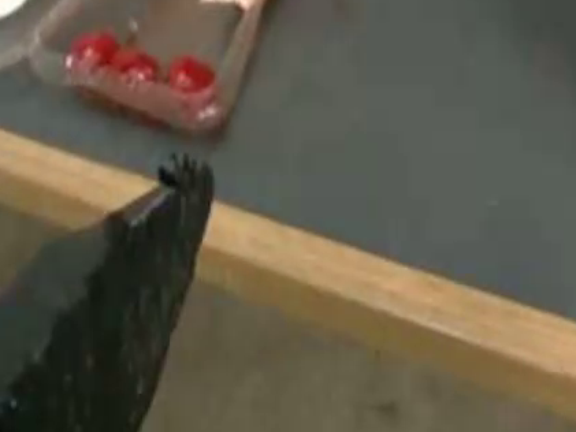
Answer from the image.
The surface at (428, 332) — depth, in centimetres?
It's 27.2 cm away.

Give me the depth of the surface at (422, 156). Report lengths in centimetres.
Looks like 32.1 cm.

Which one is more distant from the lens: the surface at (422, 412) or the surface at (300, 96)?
The more distant is the surface at (422, 412).

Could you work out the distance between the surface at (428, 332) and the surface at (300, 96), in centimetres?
Close to 12.7 cm.

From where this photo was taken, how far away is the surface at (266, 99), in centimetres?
It's about 35.5 cm away.

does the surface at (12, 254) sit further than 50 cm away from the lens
yes

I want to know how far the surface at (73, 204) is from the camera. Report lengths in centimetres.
Its depth is about 34.7 cm.

